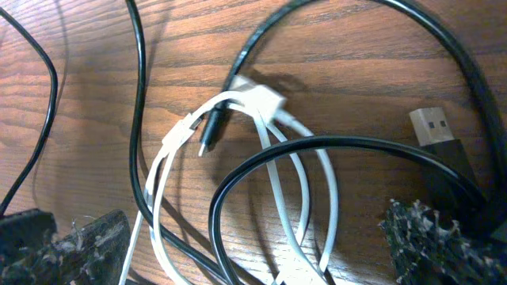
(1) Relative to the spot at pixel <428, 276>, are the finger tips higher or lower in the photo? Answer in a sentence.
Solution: The finger tips are higher in the photo.
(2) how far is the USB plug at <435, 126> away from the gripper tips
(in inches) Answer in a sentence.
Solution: Right now, the USB plug at <435, 126> is 3.1 in from the gripper tips.
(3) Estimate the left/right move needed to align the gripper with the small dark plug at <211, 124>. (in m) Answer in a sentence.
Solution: Taken left-right from the claw, the small dark plug at <211, 124> is located 0.020 m left.
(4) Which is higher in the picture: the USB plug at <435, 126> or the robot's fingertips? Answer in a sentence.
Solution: The USB plug at <435, 126> is higher in the picture.
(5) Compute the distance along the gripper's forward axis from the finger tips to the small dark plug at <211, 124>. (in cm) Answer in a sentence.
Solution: The forward distance from the fingertips along the tool axis to the small dark plug at <211, 124> is 5.2 cm.
